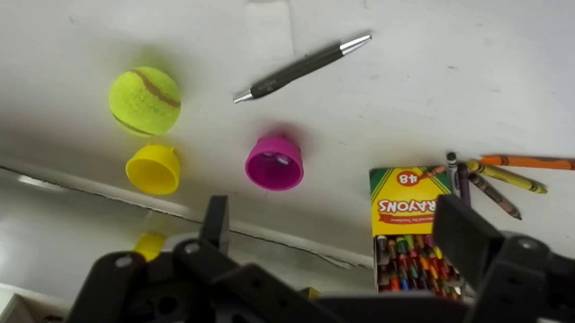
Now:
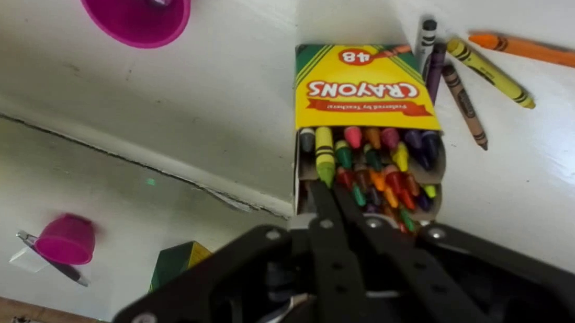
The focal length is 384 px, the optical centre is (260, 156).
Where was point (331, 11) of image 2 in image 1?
[387, 154]
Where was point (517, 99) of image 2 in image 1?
[530, 189]
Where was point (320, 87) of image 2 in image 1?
[386, 204]
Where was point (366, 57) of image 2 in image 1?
[415, 178]
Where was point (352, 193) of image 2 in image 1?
[409, 270]
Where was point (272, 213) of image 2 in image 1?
[366, 267]
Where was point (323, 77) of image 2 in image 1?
[387, 196]
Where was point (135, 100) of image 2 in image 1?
[271, 206]
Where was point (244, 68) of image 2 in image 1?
[337, 185]
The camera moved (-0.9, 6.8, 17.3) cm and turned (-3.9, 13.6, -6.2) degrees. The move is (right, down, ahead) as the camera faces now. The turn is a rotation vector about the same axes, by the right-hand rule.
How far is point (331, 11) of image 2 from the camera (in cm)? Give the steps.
In image 1: (387, 154)
Lens distortion: small
Without the rotation = (387, 154) rotated by (3.9, -13.6, 6.2) degrees = (293, 137)
Disparity in y = 137 - 11 = 126 px
Pixels from centre = 137 - 156 = -19 px
Depth = (focal length * move down - pixels from centre * move ahead) / disparity = (384 * 6.8 - (-19) * 17.3) / 126 = (2611.2 - (-328.7)) / 126 = 2939.9 / 126 = 23.3 cm
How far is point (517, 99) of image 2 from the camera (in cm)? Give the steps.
In image 1: (530, 189)
Lens distortion: small
Without the rotation = (530, 189) rotated by (3.9, -13.6, 6.2) degrees = (408, 181)
Disparity in x = 408 - 517 = -109 px
Pixels from centre = 408 - 260 = 148 px
Depth = (focal length * move right - pixels from centre * move ahead) / disparity = (384 * (-0.9) - 148 * 17.3) / (-109) = (-345.6 - 2560.4) / (-109) = -2906 / (-109) = 26.7 cm
